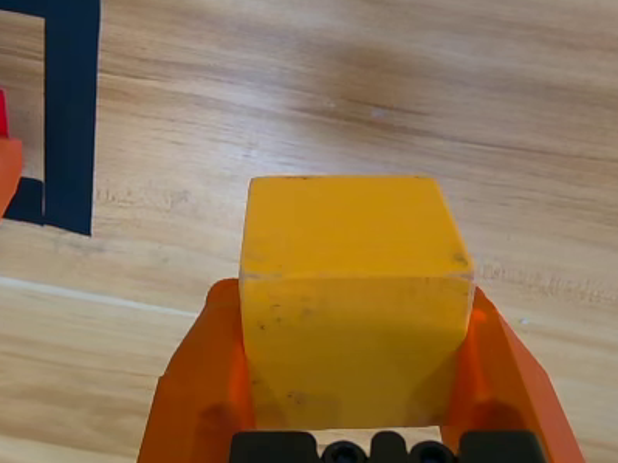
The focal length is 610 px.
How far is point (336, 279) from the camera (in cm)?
10.8
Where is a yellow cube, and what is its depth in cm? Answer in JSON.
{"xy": [355, 264], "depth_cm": 11.0}
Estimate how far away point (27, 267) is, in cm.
26.0
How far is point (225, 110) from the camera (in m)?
0.228
